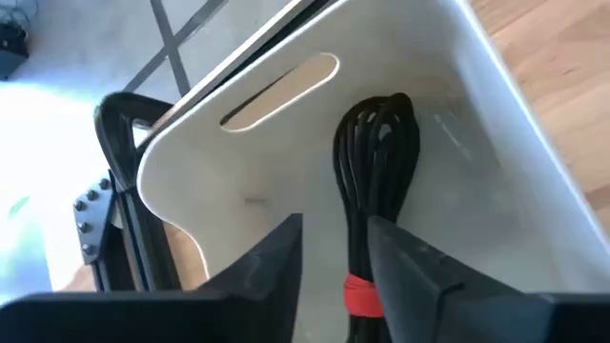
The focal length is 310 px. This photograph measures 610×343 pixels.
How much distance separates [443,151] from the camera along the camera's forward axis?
15.5cm

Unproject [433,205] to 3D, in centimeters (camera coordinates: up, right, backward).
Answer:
(-1.6, 6.5, -15.9)

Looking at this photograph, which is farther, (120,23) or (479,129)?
(120,23)

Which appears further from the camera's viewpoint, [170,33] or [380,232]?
[170,33]

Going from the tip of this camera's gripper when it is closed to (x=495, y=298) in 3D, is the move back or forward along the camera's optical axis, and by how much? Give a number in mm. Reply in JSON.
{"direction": "back", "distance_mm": 65}

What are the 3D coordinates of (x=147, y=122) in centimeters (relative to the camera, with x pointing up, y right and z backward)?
(4.1, -12.5, -24.0)

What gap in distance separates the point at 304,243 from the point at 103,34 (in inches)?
82.22

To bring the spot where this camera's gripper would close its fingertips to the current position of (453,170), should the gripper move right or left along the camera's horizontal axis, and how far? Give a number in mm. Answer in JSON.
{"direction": "right", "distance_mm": 63}

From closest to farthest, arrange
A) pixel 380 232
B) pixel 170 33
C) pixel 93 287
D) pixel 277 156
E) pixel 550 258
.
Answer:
1. pixel 380 232
2. pixel 550 258
3. pixel 277 156
4. pixel 93 287
5. pixel 170 33

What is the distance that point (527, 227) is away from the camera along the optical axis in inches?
5.36

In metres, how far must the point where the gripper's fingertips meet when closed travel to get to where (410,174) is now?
0.055

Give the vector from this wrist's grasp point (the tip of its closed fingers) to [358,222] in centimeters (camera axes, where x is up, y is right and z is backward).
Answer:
(-0.2, 1.3, -3.0)

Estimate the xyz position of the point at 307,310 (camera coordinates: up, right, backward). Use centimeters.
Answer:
(-8.1, 0.0, -18.4)

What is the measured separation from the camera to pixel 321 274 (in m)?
0.183

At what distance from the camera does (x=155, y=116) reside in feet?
0.807

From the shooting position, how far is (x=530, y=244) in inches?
5.33

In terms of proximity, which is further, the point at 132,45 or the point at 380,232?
the point at 132,45

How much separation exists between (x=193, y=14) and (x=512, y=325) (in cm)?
166.7

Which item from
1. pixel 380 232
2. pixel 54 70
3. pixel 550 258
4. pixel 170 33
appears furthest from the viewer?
pixel 54 70

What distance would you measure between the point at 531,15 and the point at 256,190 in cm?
16.7

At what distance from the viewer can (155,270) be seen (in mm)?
213

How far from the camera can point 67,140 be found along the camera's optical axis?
177.6 centimetres

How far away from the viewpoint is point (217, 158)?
0.159m

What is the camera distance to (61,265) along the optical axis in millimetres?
307

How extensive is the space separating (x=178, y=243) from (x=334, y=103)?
165 mm

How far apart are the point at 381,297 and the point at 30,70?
2.815 metres

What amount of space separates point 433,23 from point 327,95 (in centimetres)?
5.1
